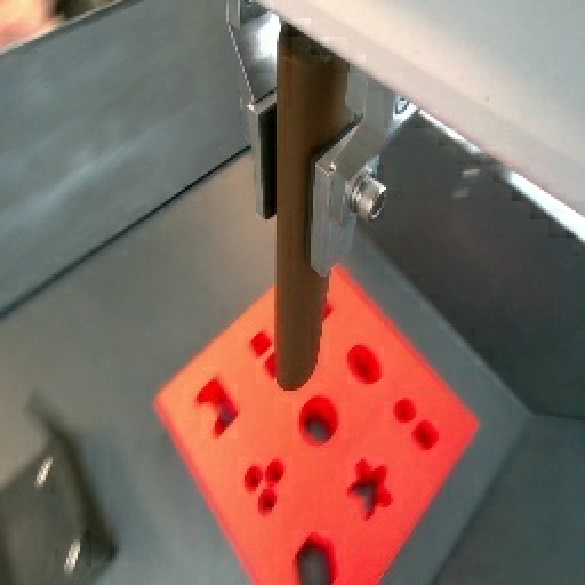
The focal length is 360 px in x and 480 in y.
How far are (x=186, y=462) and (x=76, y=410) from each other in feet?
0.455

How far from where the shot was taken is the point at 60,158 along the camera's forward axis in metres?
0.465

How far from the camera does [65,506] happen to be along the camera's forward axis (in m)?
0.354

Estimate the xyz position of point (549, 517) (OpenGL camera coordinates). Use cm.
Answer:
(23.7, -15.2, -31.8)

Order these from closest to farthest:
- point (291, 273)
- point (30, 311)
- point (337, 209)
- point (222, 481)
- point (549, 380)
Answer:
1. point (337, 209)
2. point (291, 273)
3. point (222, 481)
4. point (549, 380)
5. point (30, 311)

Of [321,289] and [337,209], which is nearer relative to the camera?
[337,209]

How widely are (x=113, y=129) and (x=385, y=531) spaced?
1.611ft

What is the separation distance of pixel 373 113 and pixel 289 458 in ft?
0.912

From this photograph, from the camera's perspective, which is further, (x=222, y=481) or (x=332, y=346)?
(x=332, y=346)

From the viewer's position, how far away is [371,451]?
0.337 meters

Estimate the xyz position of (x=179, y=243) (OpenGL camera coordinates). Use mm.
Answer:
(-151, 53, -507)

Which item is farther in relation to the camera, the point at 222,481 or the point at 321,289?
the point at 222,481

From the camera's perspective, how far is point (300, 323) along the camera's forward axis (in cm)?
18.5

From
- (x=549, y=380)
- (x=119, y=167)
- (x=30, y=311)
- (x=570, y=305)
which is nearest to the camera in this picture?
(x=570, y=305)

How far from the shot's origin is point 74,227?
488 millimetres

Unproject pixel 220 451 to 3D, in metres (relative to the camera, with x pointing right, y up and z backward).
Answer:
(-0.062, -0.113, -0.336)

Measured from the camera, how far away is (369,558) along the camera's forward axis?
0.981 feet

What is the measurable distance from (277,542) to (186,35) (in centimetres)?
49.7

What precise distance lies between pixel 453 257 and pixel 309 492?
266mm

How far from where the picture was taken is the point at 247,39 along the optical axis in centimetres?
12.9

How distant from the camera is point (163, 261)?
493mm

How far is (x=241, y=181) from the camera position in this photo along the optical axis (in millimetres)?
560

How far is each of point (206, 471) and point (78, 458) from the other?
0.152m
